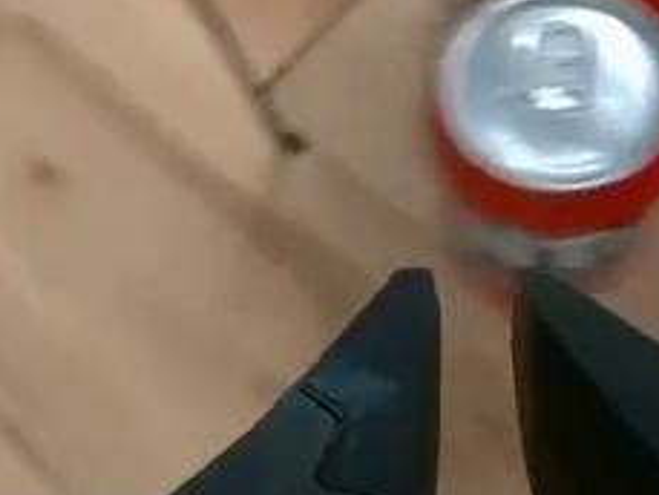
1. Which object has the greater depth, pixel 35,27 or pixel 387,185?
Pixel 35,27.
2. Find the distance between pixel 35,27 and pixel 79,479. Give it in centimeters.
20.2 cm.
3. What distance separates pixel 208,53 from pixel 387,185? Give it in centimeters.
11.9 cm.
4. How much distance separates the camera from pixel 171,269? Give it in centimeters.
39.0 cm.
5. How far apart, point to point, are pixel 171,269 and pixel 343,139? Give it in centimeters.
9.3 cm.
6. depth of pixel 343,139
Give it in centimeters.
35.2 cm.
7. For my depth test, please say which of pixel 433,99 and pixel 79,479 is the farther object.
Pixel 79,479.
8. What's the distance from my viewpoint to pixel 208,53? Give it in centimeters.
41.6 cm.
